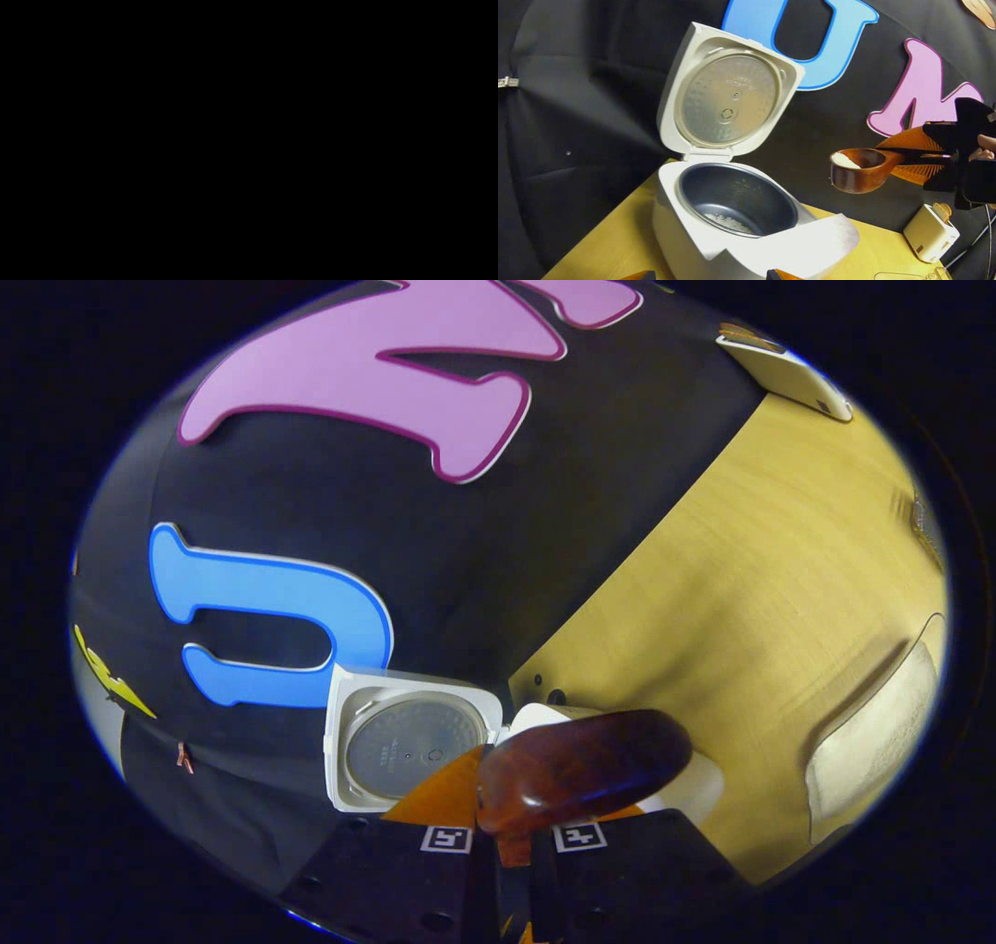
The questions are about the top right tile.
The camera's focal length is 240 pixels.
sensor-to-rice cooker near [750, 246] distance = 7.8 inches
distance between the dark inner pot near [737, 206] and the spot at [683, 48] = 14.2 inches
camera depth of the dark inner pot near [737, 206] = 18.8 inches
